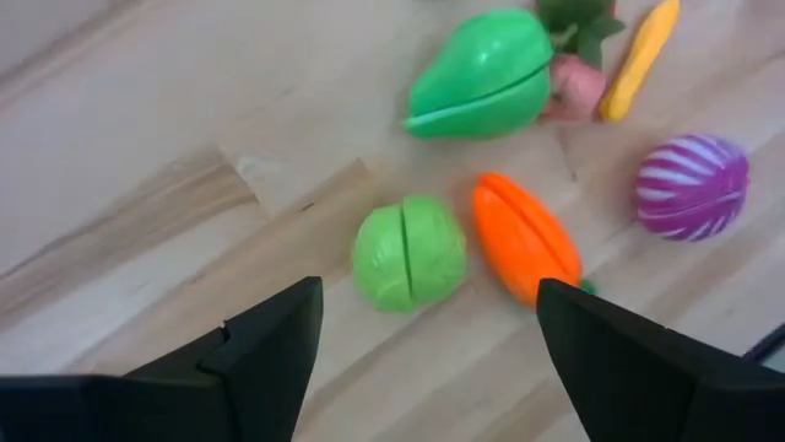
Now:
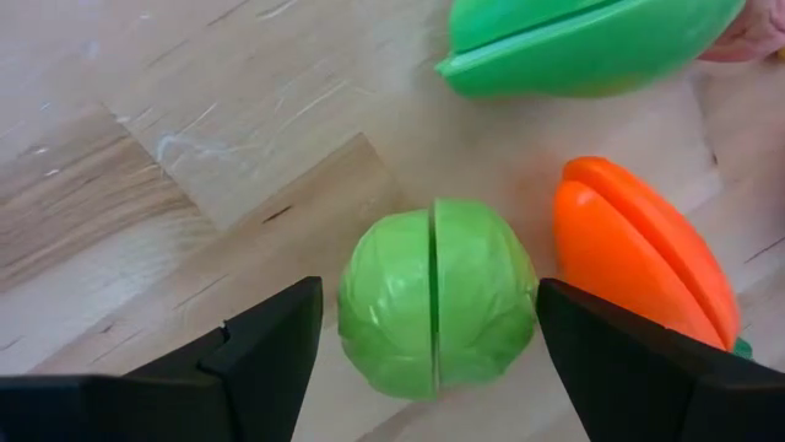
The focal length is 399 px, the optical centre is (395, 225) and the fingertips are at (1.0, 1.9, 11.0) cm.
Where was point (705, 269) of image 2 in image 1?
[559, 241]
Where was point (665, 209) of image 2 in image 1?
[536, 206]
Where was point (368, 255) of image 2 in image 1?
[368, 230]
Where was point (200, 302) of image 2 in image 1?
[257, 261]
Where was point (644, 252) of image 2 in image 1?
[523, 230]
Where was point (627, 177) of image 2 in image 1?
[512, 186]
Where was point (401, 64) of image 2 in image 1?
[383, 118]
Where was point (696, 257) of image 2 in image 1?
[553, 234]
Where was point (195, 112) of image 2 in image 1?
[264, 144]
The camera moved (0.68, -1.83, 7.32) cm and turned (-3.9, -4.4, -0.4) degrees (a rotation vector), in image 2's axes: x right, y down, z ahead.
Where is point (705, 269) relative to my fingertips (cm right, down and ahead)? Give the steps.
In image 1: (559, 241)
Lens distortion: small
With the camera's turn undone = (559, 241) rotated by (3.9, 4.4, 0.4) degrees = (596, 215)
Disparity in x = 596 - 705 = -109 px
Pixels from centre = 596 - 395 = 201 px
Depth = (focal length · move right - pixels from centre · move ahead) / disparity = (399 · 0.68 - 201 · 7.32) / (-109) = (271.32 - 1471.32) / (-109) = -1200 / (-109) = 11.0 cm
Right of the camera ≈ 8.7 cm
Down from the camera ≈ 1.2 cm
Offset = (right, down, depth) - fingertips = (8.7, 1.2, 11.0) - (1.0, 1.9, 11.0) = (7.7, -0.7, 0.0) cm
Between the fingers? no
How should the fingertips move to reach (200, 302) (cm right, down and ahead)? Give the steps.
In image 1: (257, 261)
Lens distortion: small
With the camera's turn undone = (257, 261) rotated by (3.9, 4.4, 0.4) degrees = (291, 232)
Disparity in x = 291 - 200 = 91 px
Pixels from centre = 291 - 395 = -104 px
Depth = (focal length · move right - pixels from centre · move ahead) / disparity = (399 · 0.68 - (-104) · 7.32) / 91 = (271.32 - (-761.28)) / 91 = 1032.6 / 91 = 11.3 cm
Right of the camera = (x - centre x) · depth / focal length = (200 - 395) · 11.3 / 399 = -5.5 cm
Down from the camera = (y - centre y) · depth / focal length = (302 - 225) · 11.3 / 399 = 2.2 cm
Offset = (right, down, depth) - fingertips = (-5.5, 2.2, 11.3) - (1.0, 1.9, 11.0) = (-6.5, 0.3, 0.3) cm
Between the fingers? no
